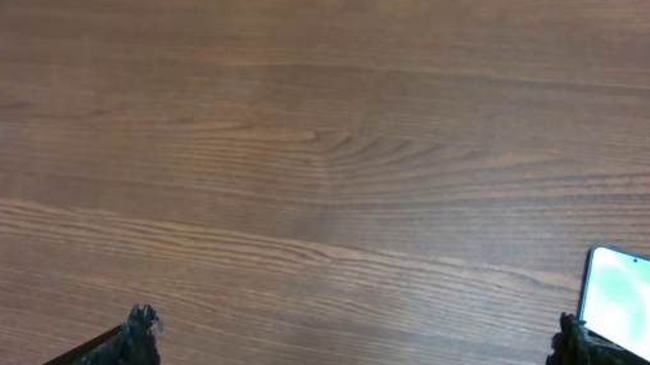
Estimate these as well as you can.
Query: What's the range from the camera to the spot at pixel (170, 10)? Use cm.
Result: ~56.5 cm
Query: Pick the farther one: the spot at pixel (166, 136) or the spot at pixel (540, 282).
Result: The spot at pixel (166, 136)
Query: Calculate the distance from the spot at pixel (528, 269) to the spot at pixel (166, 136). Use cm.
Result: ~40.9 cm
